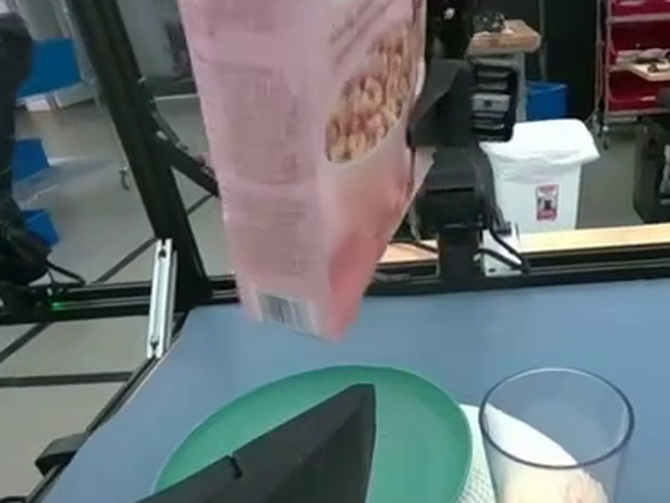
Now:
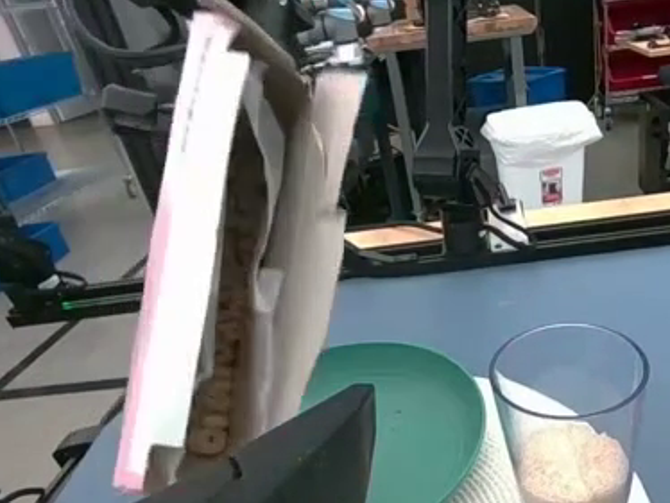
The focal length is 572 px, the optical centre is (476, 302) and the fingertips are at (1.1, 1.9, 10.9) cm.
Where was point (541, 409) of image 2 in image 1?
[527, 455]
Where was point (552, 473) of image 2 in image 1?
out of view
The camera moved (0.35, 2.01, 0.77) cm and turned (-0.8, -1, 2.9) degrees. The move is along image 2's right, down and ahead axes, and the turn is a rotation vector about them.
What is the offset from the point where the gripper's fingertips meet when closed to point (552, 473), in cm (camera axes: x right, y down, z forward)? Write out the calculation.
Match in image 1: out of view, so can't triangulate
Estimated depth ≈ 30.8 cm
Right of the camera = (x - centre x) * depth / focal length = (552 - 476) * 30.8 / 572 = 4.1 cm
Down from the camera = (y - centre y) * depth / focal length = (473 - 302) * 30.8 / 572 = 9.2 cm
Offset = (right, down, depth) - fingertips = (4.1, 9.2, 30.8) - (1.1, 1.9, 10.9) = (3.0, 7.3, 19.9) cm
Between the fingers? no
